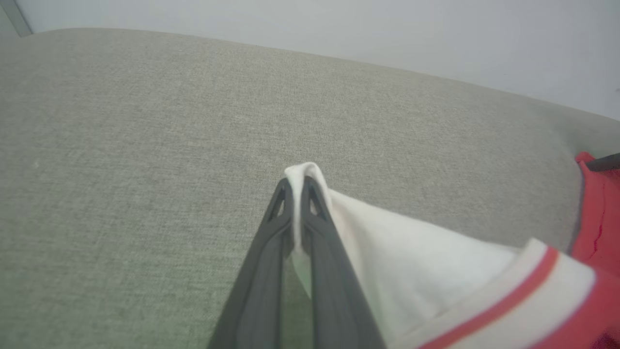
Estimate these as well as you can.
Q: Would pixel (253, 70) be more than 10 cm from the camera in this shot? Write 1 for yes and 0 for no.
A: 1
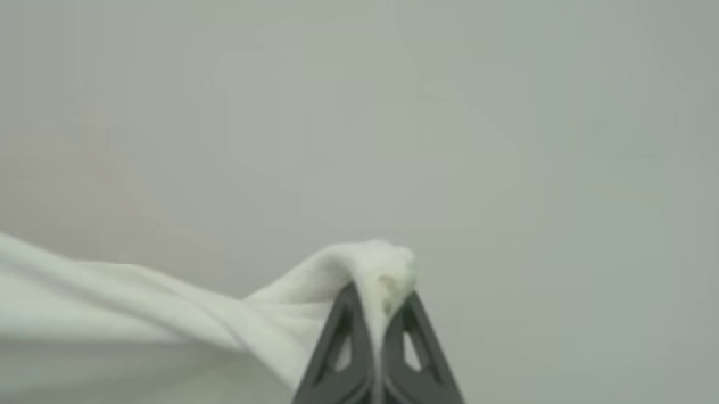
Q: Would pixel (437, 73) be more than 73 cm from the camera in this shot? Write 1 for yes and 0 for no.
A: 0
